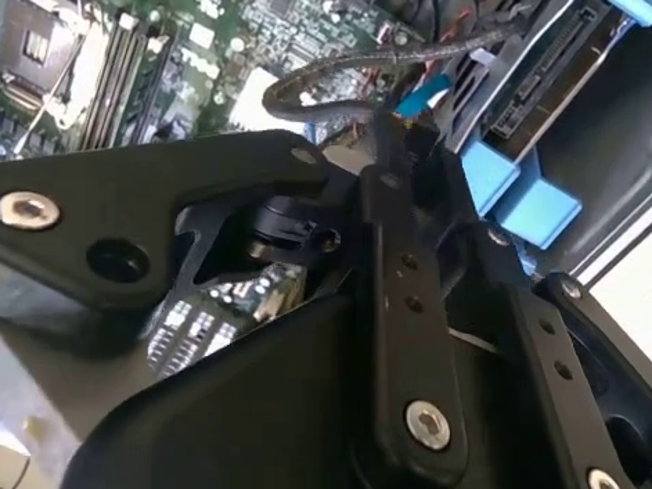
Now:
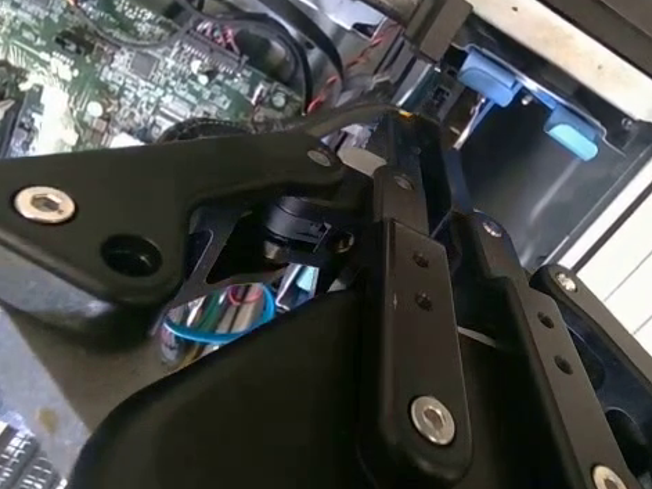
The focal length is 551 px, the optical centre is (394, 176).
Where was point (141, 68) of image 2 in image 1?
[279, 7]
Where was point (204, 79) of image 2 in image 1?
[336, 18]
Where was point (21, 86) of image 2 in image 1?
[177, 22]
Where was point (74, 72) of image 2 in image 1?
[220, 11]
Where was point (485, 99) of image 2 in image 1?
[627, 20]
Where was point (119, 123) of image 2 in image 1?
[255, 59]
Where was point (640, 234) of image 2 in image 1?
out of view
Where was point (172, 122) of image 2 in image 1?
[303, 58]
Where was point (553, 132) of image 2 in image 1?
out of view
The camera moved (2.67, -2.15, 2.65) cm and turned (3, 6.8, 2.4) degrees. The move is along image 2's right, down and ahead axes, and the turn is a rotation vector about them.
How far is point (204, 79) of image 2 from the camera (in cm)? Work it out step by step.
In image 1: (336, 18)
Lens distortion: small
With the camera's turn undone = (336, 18) rotated by (-3, -6.8, -2.4) degrees = (264, 50)
Shift in x = 264 - 204 = 60 px
Pixels from centre = 264 - 394 = -130 px
Depth = (focal length * move right - pixels from centre * move ahead) / shift = (551 * 2.67 - (-130) * 2.65) / 60 = (1471.17 - (-344.5)) / 60 = 1815.67 / 60 = 30.3 cm
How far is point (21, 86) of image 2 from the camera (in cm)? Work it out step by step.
In image 1: (177, 22)
Lens distortion: small
With the camera's turn undone = (177, 22) rotated by (-3, -6.8, -2.4) degrees = (95, 56)
Shift in x = 95 - 21 = 74 px
Pixels from centre = 95 - 394 = -299 px
Depth = (focal length * move right - pixels from centre * move ahead) / shift = (551 * 2.67 - (-299) * 2.65) / 74 = (1471.17 - (-792.35)) / 74 = 2263.52 / 74 = 30.6 cm
